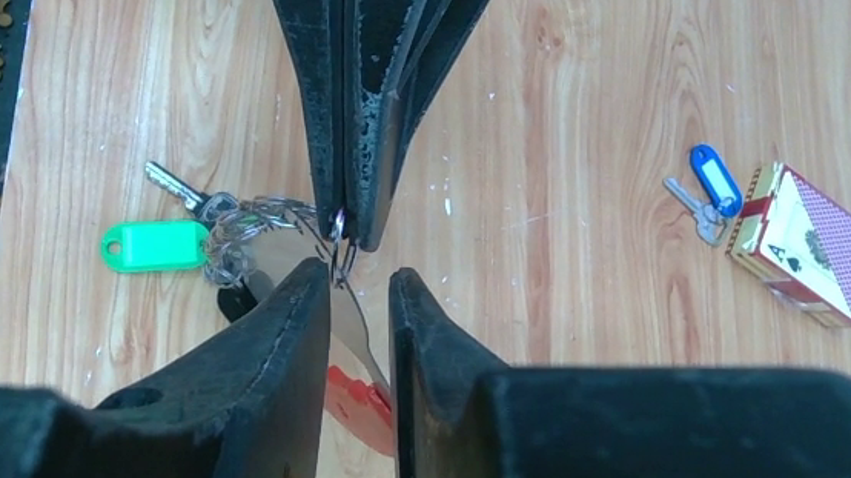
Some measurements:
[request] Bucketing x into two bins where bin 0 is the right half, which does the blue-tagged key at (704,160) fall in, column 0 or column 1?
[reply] column 0
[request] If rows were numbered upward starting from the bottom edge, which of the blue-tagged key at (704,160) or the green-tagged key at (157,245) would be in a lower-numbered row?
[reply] the green-tagged key
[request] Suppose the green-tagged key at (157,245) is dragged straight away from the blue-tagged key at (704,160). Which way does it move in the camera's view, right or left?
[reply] left
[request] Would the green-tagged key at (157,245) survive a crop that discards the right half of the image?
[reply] yes
